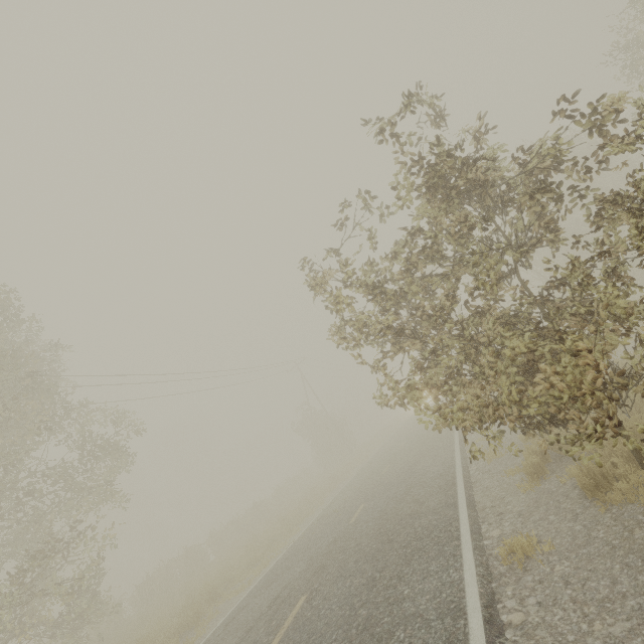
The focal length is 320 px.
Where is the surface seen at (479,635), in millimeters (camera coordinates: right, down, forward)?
(1687, 3358, 3449)

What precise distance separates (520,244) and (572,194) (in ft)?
2.59

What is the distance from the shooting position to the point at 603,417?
11.4 ft

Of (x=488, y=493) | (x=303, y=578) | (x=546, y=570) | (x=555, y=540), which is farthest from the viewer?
(x=303, y=578)

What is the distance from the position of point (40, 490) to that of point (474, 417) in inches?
532

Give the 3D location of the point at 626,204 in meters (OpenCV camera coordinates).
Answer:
(3.36, -1.29, 3.56)

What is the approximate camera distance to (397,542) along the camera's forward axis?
262 inches

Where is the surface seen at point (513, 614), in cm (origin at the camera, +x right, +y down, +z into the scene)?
(215, 328, 361)

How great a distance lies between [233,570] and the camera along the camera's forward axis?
13773 millimetres

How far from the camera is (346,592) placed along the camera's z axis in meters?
5.82

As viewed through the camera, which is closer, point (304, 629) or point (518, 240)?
point (518, 240)

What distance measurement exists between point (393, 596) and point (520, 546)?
203 cm

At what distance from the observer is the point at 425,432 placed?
768 inches

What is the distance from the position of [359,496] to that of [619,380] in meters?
11.4

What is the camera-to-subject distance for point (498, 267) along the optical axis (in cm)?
427

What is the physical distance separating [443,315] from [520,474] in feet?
15.4

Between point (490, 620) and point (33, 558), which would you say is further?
point (33, 558)

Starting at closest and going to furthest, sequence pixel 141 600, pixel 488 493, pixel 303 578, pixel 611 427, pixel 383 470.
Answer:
pixel 611 427 < pixel 488 493 < pixel 303 578 < pixel 383 470 < pixel 141 600

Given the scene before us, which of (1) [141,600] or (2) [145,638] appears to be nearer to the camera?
(2) [145,638]

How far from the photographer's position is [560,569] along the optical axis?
12.8ft

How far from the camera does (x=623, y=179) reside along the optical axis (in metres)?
24.1

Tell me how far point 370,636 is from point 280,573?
6247mm
